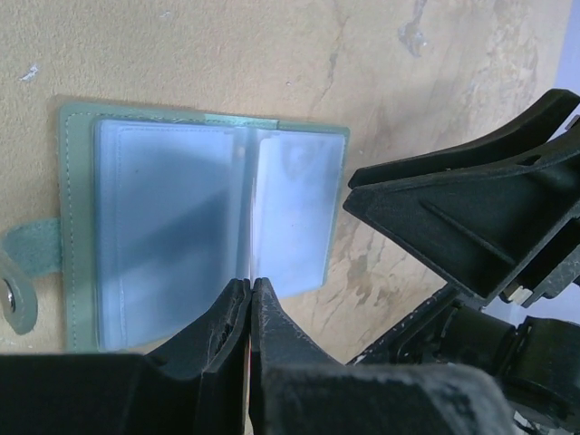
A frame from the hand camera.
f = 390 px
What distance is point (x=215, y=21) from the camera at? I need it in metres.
0.164
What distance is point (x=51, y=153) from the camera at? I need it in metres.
0.133
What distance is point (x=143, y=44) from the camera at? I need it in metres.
0.146
